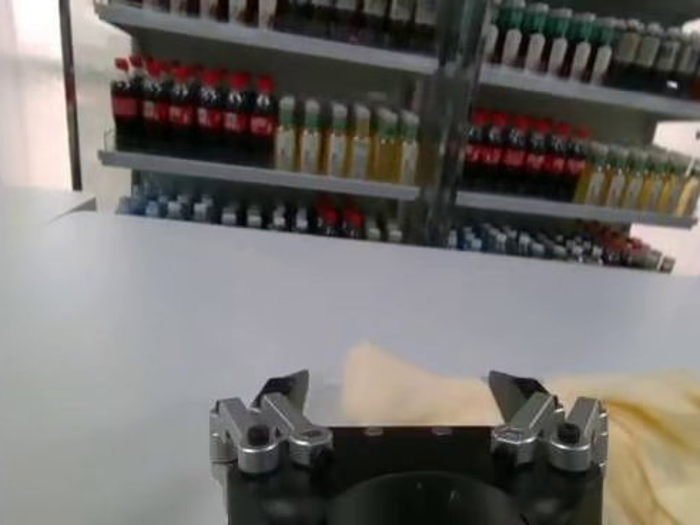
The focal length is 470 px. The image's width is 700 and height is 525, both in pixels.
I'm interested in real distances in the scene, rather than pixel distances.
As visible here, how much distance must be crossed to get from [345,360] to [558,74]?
54.56 inches

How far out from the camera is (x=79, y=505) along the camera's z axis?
0.211 m

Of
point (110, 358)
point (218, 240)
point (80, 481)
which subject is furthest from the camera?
point (218, 240)

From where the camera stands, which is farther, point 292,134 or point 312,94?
point 312,94

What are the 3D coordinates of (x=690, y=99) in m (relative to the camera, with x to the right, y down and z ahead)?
(1.093, -0.523, 1.458)

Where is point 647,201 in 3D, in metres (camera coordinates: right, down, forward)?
(0.993, -0.202, 1.519)

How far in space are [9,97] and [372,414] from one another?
2.180m

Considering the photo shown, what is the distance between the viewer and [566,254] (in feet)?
5.062

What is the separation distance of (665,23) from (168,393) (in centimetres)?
210.2

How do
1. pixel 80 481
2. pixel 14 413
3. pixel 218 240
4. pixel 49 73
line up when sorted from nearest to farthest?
pixel 80 481, pixel 14 413, pixel 218 240, pixel 49 73

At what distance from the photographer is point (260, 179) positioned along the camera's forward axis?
1.338 metres

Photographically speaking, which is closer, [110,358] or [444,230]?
[110,358]

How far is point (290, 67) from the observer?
1557 millimetres

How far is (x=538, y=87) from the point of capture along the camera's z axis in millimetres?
1376

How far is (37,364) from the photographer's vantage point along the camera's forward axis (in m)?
0.297

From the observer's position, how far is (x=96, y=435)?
249mm

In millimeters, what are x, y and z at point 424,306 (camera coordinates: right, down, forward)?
(72, 42, 449)

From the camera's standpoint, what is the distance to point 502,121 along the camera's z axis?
1.410 meters

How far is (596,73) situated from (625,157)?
0.917 feet

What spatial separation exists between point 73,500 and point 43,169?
6.984ft

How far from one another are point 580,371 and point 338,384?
202mm

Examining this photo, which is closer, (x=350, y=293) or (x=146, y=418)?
(x=146, y=418)

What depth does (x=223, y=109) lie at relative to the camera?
4.276 ft
